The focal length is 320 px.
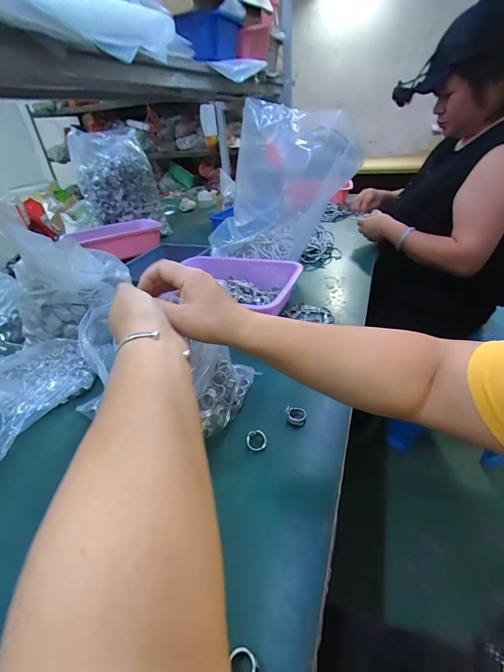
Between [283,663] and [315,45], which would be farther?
[315,45]

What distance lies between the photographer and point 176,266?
325 millimetres

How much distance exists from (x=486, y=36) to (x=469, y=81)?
7.4cm

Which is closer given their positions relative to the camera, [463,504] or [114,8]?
[114,8]

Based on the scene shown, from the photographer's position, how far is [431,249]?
753 mm

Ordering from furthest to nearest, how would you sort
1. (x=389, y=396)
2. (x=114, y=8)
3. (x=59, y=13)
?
(x=114, y=8)
(x=59, y=13)
(x=389, y=396)

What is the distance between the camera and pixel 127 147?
3.748 feet

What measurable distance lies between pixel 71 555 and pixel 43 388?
18.82 inches

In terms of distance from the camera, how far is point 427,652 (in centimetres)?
33.5

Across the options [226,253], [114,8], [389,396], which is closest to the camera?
[389,396]

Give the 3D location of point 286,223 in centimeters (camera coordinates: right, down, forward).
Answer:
(10.8, -35.5, 101.5)

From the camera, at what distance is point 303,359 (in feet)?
1.023

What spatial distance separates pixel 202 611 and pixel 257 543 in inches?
9.32

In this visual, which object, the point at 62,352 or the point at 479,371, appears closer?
the point at 479,371

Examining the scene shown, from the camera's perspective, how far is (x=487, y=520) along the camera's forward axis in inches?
37.84

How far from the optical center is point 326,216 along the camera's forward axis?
1.166m

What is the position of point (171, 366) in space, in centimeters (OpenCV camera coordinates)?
(-5.7, 2.1, 22.5)

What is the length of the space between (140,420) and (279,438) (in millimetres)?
288

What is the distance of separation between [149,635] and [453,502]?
1210mm

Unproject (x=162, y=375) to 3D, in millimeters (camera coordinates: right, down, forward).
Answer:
(-58, 26, 208)

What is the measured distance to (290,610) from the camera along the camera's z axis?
0.899 ft

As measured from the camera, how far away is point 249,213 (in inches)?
36.95

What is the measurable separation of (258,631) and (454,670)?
0.218 metres
